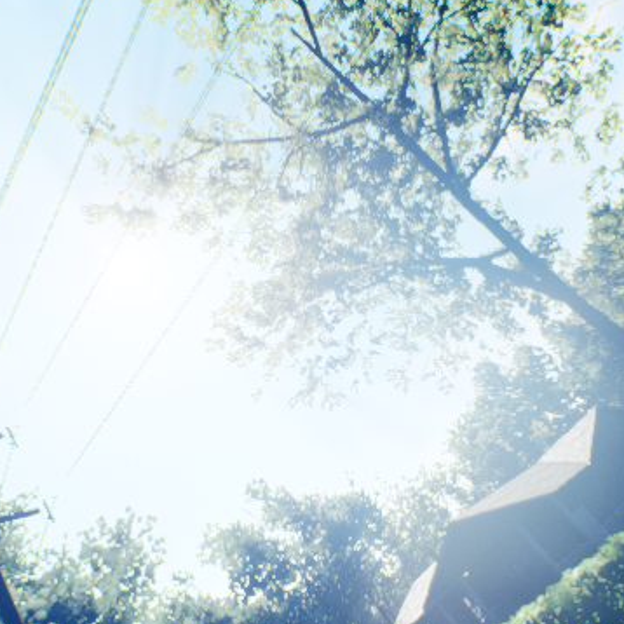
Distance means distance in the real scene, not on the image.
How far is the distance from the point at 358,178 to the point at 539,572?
975 inches

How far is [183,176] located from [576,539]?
2672 cm

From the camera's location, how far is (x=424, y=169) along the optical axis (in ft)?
65.3

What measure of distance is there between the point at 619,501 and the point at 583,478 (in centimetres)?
199

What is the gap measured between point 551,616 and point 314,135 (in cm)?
1665

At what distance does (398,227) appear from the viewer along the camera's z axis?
72.9ft

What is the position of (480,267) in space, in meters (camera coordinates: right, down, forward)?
(6.22, -1.52, 20.42)

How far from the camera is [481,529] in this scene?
26.9 m

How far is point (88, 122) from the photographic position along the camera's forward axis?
1678 cm

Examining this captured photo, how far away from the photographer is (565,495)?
94.2 feet

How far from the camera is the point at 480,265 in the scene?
67.0ft

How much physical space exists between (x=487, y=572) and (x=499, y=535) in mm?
8051

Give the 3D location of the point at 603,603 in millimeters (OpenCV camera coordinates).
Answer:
(8393, 8388, 14812)

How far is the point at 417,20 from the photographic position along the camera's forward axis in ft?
56.7

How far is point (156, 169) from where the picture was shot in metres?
16.8

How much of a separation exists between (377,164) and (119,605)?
874 inches

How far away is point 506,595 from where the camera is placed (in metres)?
31.6

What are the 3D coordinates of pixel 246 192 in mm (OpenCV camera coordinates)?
(-2208, -4038, 20186)
